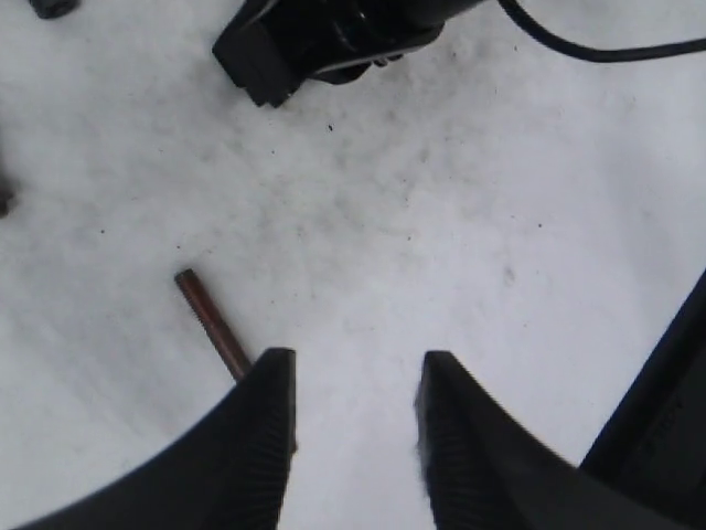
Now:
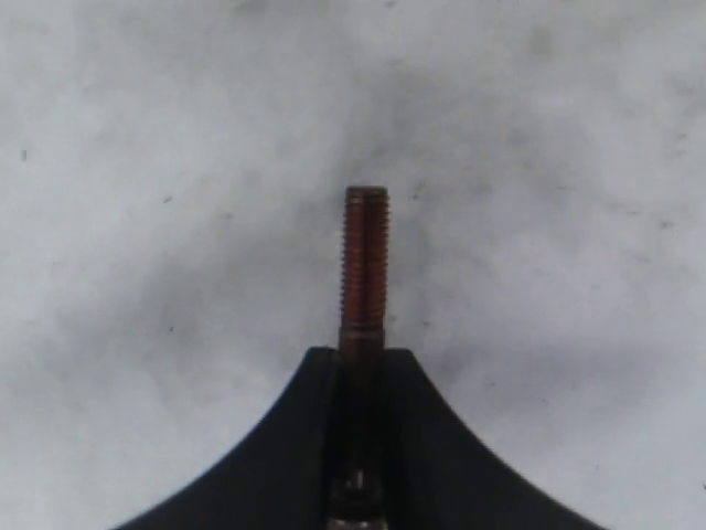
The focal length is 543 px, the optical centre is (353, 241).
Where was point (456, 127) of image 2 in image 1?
[339, 186]
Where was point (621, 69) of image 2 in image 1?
[413, 164]
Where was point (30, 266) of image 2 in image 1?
[96, 252]
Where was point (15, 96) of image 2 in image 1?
[100, 152]
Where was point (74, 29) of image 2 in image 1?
[140, 119]
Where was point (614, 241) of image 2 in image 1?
[412, 248]
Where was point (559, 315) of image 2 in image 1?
[388, 286]
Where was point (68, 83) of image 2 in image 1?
[133, 148]
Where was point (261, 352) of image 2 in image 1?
[232, 306]
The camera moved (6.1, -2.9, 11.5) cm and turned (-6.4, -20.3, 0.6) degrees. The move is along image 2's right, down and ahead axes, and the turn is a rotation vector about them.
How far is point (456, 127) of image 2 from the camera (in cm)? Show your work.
Same point in image 1: (339, 186)
Lens distortion: small
With the camera's turn undone = (339, 186) rotated by (6.4, 20.3, -0.6) degrees = (539, 117)
Disparity in x = 539 - 456 = 83 px
Pixels from centre = 539 - 353 = 186 px
Depth = (focal length * move right - pixels from centre * move ahead) / disparity = (543 * 6.1 - 186 * 11.5) / 83 = (3312.3 - 2139) / 83 = 1173.3 / 83 = 14.1 cm
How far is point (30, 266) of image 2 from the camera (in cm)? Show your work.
Same point in image 1: (96, 252)
Lens distortion: small
With the camera's turn undone = (96, 252) rotated by (6.4, 20.3, -0.6) degrees = (305, 194)
Disparity in x = 305 - 30 = 275 px
Pixels from centre = 305 - 353 = -48 px
Depth = (focal length * move right - pixels from centre * move ahead) / disparity = (543 * 6.1 - (-48) * 11.5) / 275 = (3312.3 - (-552)) / 275 = 3864.3 / 275 = 14.1 cm
